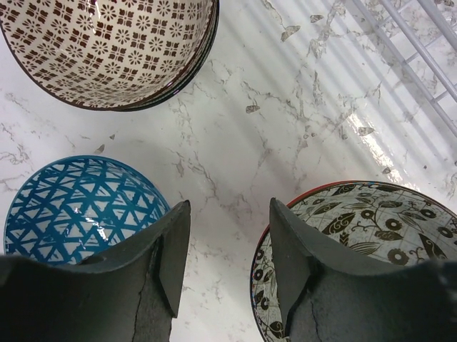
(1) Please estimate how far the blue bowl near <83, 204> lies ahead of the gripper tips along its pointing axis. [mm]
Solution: around 35 millimetres
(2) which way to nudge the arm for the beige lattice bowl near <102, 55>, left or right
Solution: left
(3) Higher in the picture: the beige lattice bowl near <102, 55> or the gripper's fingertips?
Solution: the beige lattice bowl near <102, 55>
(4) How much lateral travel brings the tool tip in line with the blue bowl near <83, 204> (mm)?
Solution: left 112 millimetres
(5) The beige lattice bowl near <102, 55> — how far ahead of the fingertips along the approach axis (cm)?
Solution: around 9.9 centimetres
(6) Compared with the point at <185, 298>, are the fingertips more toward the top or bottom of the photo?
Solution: top
